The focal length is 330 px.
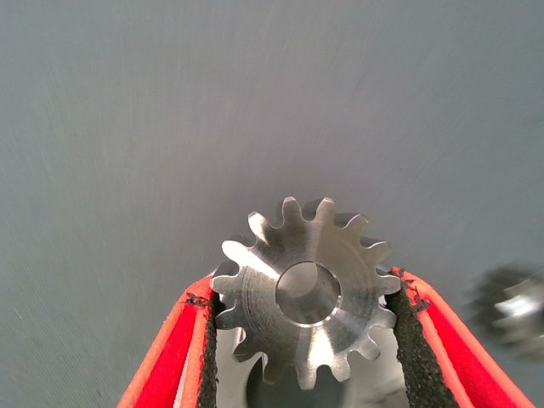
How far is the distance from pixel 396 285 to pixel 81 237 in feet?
0.489

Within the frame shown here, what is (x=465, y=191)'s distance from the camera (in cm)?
19.2

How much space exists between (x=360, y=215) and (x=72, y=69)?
0.165 meters

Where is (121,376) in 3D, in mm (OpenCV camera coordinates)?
(-77, 88, 160)

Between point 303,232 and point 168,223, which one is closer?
point 303,232

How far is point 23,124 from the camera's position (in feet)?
0.518

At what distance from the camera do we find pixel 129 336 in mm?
161

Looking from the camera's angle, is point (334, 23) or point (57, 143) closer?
point (57, 143)

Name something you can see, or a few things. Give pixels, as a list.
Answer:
- larger gear [306,289]

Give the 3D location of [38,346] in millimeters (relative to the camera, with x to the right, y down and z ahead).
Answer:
(-115, 71, 156)

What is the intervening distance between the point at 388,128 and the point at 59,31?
183 mm

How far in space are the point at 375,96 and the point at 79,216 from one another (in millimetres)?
171

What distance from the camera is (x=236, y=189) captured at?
173mm

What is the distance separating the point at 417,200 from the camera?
18.8 cm

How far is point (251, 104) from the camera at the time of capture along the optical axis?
178 mm

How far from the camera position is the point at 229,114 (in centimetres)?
17.6

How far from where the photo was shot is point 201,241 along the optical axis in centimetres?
16.9

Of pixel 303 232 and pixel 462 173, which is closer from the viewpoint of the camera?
pixel 303 232
